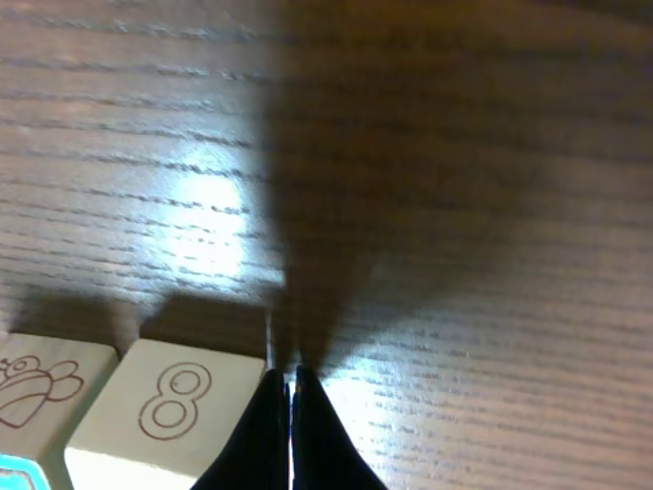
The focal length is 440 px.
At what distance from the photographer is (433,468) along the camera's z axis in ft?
0.357

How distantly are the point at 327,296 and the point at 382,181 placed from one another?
0.084ft

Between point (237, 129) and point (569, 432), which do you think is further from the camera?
point (569, 432)

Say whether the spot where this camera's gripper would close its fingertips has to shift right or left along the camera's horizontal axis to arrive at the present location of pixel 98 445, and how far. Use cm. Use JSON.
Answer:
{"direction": "left", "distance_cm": 3.2}

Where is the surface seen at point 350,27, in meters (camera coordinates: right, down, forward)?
(0.003, -0.031, 0.064)

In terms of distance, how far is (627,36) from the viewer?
0.206ft

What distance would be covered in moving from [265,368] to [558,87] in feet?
0.248

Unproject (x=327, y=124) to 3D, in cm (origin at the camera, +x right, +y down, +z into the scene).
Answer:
(0.0, -1.9, 7.1)

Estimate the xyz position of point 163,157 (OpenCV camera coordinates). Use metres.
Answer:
(-0.029, -0.016, 0.076)

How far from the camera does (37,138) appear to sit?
2.97 inches

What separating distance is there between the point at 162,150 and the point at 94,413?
53 mm

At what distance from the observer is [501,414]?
0.322 feet

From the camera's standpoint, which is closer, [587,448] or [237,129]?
[237,129]

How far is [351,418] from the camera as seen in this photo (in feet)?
0.339

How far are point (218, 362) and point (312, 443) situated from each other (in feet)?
0.120

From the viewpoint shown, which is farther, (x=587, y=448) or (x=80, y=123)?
(x=587, y=448)

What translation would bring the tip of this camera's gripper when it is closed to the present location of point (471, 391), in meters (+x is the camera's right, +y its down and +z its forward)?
(0.040, -0.004, 0.001)

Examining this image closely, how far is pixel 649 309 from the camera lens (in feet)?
0.271

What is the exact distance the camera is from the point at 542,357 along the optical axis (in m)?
0.090

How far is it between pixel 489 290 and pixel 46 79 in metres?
0.086

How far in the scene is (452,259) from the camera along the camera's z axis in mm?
81

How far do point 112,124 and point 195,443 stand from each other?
59mm

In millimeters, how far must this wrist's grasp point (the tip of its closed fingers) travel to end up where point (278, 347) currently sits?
12

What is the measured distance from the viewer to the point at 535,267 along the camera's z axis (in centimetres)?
8.0
